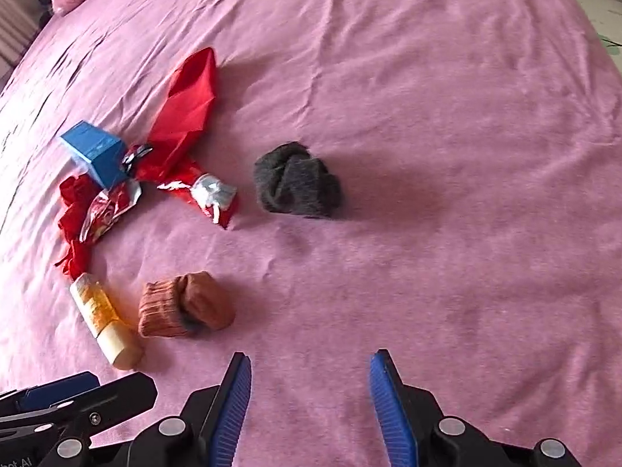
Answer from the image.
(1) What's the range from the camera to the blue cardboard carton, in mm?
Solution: about 329mm
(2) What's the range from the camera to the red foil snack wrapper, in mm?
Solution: about 355mm
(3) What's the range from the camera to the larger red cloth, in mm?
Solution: about 378mm
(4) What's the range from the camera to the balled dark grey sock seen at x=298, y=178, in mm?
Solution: about 246mm
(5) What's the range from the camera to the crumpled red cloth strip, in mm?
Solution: about 358mm
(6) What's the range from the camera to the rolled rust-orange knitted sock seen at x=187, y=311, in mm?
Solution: about 264mm
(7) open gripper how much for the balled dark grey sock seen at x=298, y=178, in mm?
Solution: about 68mm
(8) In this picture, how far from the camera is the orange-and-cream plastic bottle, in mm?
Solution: about 298mm
